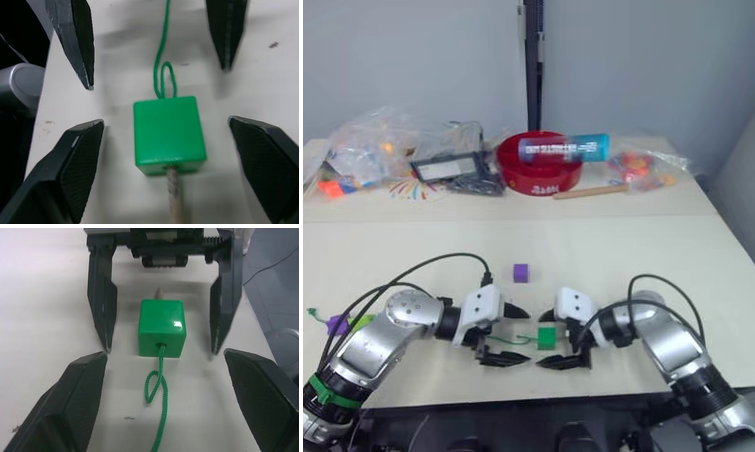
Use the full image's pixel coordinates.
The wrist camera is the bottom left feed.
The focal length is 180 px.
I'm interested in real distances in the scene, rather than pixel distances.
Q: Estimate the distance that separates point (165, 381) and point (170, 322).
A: Around 3.8 cm.
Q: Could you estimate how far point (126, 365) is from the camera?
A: 12.5 cm, roughly.
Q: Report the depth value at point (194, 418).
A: 10.4 cm.
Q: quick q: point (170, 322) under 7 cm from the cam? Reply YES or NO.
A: NO
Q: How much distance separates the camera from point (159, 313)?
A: Point (159, 313) sits about 11.6 cm away.
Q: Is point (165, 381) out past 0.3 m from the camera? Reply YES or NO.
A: NO
